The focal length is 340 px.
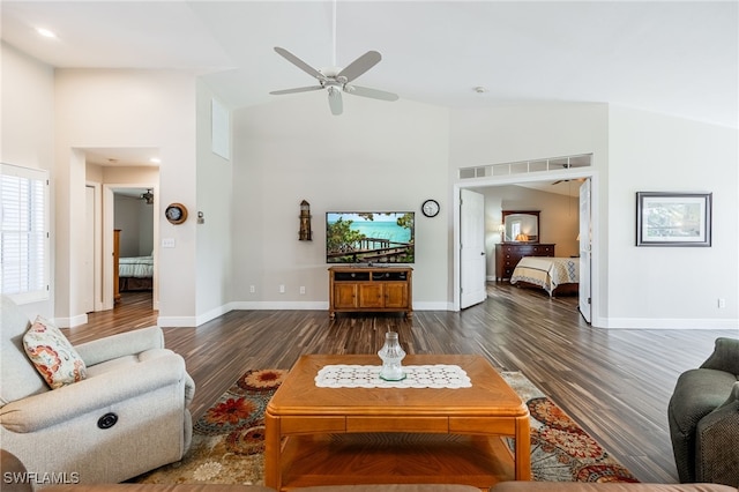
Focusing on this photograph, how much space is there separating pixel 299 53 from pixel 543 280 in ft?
21.1

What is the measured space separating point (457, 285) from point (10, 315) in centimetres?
514

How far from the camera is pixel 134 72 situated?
454cm

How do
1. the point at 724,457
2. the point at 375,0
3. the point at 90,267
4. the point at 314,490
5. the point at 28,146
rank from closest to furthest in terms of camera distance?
the point at 314,490
the point at 724,457
the point at 375,0
the point at 28,146
the point at 90,267

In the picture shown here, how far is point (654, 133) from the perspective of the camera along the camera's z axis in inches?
177

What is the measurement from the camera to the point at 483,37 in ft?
11.8

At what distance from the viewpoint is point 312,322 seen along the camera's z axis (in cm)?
490

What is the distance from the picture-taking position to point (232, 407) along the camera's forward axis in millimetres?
2365

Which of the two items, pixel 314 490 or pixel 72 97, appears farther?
pixel 72 97

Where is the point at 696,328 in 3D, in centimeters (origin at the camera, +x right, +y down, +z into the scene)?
(428, 108, 449)

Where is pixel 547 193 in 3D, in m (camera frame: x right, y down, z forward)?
(5.31, -1.56, 10.22)

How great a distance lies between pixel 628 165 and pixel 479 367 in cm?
419

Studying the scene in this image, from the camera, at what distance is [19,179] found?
3975mm

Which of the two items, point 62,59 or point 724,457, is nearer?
point 724,457

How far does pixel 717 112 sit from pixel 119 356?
21.4 feet

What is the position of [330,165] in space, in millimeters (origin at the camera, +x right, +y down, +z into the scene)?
(-654, -1356, 5805)

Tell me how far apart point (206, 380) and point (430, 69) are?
14.2ft

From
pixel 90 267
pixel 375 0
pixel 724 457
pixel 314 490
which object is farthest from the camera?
pixel 90 267

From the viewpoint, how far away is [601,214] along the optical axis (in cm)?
465

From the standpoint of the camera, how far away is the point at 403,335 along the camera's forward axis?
4.27 m

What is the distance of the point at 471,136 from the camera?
554 cm

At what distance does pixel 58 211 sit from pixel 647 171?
7.80 m

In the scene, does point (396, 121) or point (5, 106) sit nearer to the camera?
point (5, 106)
